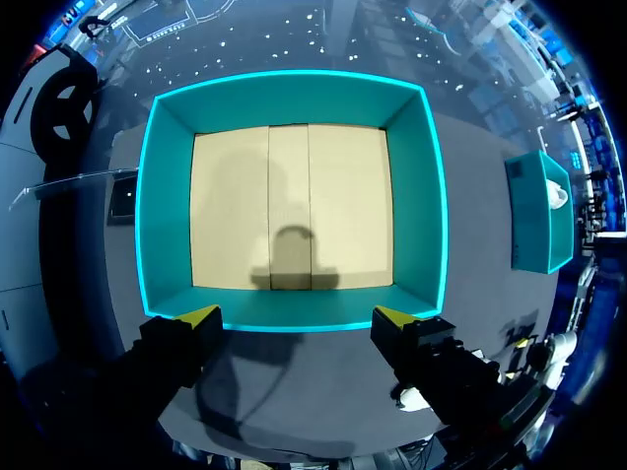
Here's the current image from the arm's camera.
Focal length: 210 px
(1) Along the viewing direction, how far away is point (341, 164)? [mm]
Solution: 334mm
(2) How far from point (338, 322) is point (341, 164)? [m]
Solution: 0.248m
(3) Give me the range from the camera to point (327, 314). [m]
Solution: 0.228m
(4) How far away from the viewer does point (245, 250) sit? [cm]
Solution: 32.7cm
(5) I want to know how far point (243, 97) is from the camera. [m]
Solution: 0.232m
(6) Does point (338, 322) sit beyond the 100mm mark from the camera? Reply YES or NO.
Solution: YES
